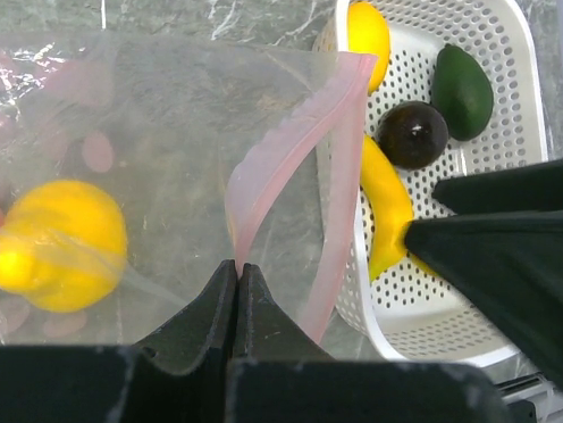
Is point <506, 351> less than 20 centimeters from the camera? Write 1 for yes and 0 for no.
0
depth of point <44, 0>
33.0 centimeters
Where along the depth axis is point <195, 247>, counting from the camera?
36.5 centimeters
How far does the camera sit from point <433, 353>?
39.2 centimeters
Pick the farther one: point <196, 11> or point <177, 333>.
point <196, 11>
